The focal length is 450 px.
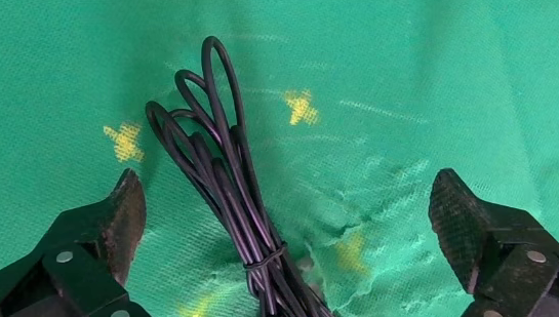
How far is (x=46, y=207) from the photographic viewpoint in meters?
0.15

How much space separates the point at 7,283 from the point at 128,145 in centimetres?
7.2

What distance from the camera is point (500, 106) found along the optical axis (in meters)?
0.20

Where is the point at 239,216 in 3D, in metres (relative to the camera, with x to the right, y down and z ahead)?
(-0.014, 0.020, 0.152)

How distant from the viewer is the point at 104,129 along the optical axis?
0.502ft

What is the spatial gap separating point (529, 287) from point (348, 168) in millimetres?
92

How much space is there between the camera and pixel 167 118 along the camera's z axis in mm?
151

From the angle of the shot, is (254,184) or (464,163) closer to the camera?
(254,184)

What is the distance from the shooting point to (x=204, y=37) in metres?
0.16

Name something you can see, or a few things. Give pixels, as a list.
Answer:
- thin mouse cord (233, 187)

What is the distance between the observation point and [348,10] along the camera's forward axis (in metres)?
0.18

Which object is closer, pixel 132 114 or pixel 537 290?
pixel 537 290

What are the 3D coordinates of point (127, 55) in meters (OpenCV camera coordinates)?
(-0.054, -0.036, 0.155)

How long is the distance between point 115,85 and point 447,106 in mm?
134

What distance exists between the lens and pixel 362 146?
0.18 meters

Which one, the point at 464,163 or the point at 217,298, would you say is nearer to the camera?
the point at 217,298

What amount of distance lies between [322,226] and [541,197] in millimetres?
107

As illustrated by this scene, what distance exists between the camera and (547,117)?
0.21 m
